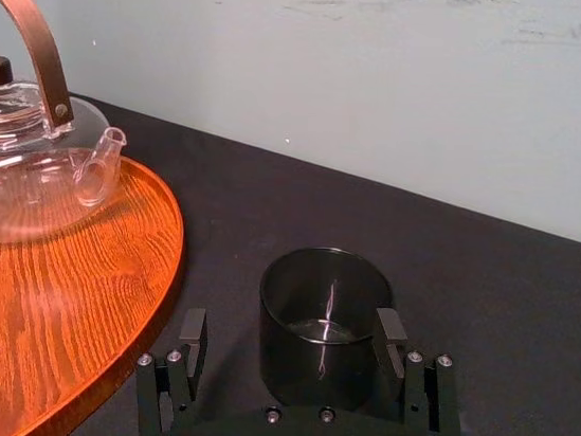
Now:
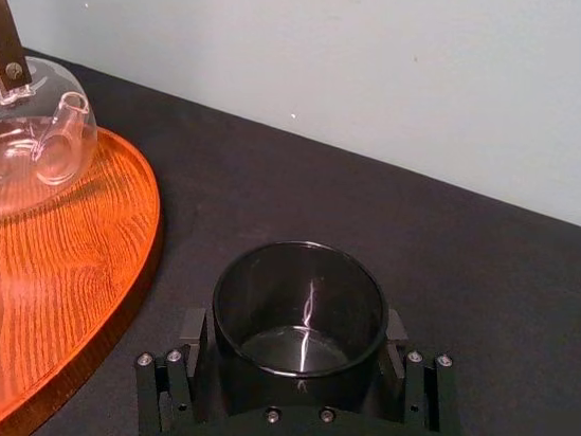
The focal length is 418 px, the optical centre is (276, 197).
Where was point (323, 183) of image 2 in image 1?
[318, 198]
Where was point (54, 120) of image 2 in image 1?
[95, 151]
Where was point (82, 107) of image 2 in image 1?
[120, 139]
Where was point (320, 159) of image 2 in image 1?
[313, 177]
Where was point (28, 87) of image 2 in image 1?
[69, 123]
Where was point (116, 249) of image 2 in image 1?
[148, 259]
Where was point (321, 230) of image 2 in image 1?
[322, 238]
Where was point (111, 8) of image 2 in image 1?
[119, 47]
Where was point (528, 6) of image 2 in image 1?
[480, 50]
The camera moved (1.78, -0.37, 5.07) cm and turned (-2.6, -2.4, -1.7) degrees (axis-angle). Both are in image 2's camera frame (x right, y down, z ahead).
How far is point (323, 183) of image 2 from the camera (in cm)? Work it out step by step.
Same point in image 1: (318, 198)
Lens distortion: small
With the camera's turn undone = (318, 198) rotated by (2.6, 2.4, 1.7) degrees = (336, 180)
Shift in x = 336 - 323 = 13 px
Pixels from centre = 336 - 276 = 60 px
Depth = (focal length · move right - pixels from centre · move ahead) / shift = (418 · 1.78 - 60 · 5.07) / 13 = (744.04 - 304.2) / 13 = 439.84 / 13 = 33.8 cm
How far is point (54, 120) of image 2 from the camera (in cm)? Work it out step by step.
Same point in image 1: (95, 151)
Lens distortion: small
With the camera's turn undone = (95, 151) rotated by (2.6, 2.4, 1.7) degrees = (116, 128)
Shift in x = 116 - 54 = 62 px
Pixels from centre = 116 - 276 = -160 px
Depth = (focal length · move right - pixels from centre · move ahead) / shift = (418 · 1.78 - (-160) · 5.07) / 62 = (744.04 - (-811.2)) / 62 = 1555.24 / 62 = 25.1 cm
